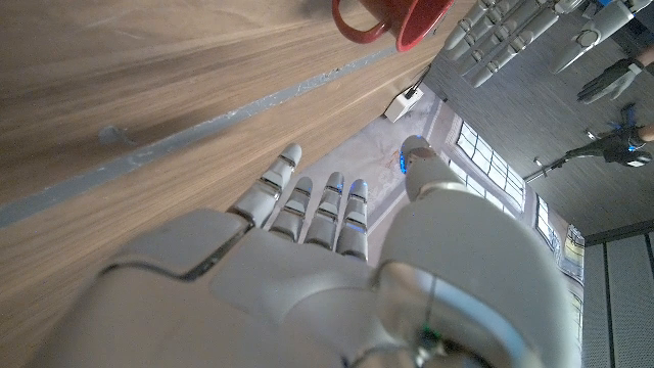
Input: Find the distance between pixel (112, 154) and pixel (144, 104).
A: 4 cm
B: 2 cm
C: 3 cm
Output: A
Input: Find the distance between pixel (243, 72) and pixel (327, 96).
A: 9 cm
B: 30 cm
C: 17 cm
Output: C
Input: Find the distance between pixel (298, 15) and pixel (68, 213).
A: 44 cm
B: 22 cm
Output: B
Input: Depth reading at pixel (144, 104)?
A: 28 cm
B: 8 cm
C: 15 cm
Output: C
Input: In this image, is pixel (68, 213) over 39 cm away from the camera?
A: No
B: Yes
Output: A
